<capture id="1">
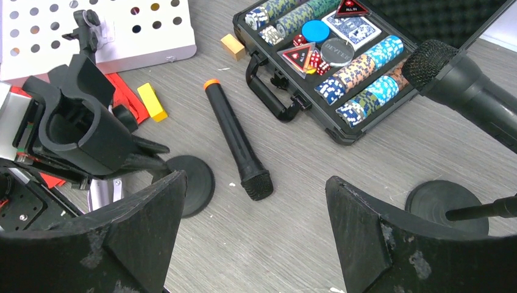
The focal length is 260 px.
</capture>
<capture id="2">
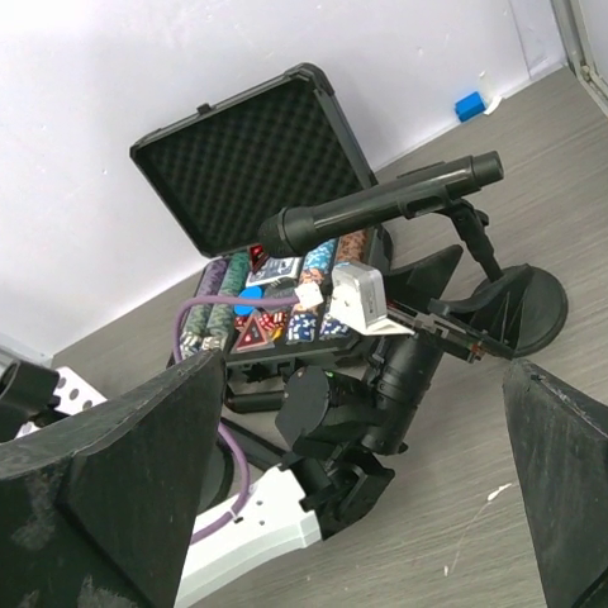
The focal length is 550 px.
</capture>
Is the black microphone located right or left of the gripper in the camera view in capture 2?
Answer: Right
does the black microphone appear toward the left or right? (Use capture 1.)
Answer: Right
